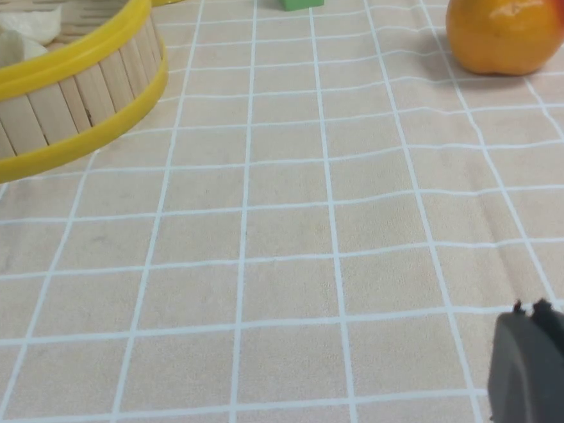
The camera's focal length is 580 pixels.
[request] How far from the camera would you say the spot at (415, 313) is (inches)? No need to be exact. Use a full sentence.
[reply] The distance from the camera to the spot at (415, 313) is 10 inches.
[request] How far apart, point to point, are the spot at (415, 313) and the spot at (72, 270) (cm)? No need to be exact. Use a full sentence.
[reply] Between the spot at (415, 313) and the spot at (72, 270), the distance is 17 centimeters.
